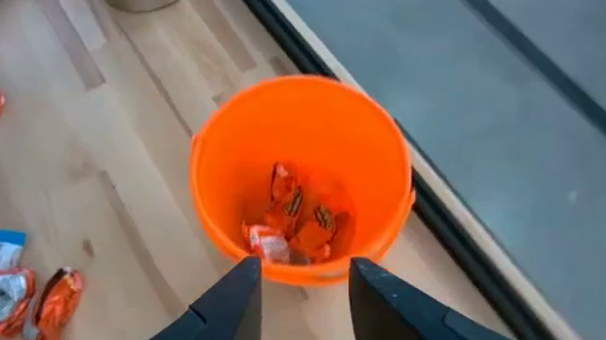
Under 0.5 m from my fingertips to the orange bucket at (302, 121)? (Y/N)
Y
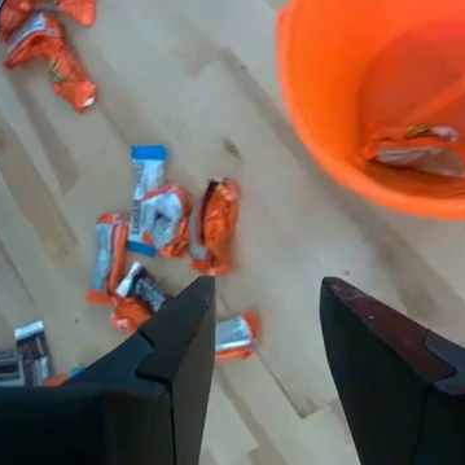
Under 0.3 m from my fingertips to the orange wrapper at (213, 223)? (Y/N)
Y
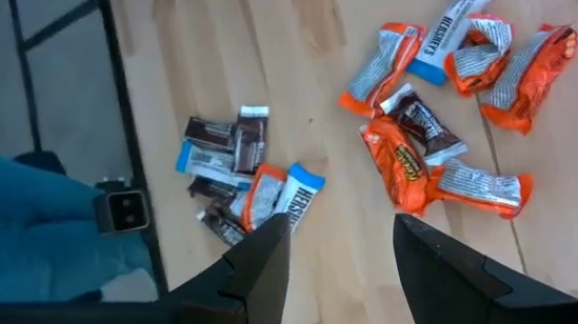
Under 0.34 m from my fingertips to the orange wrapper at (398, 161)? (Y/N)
Y
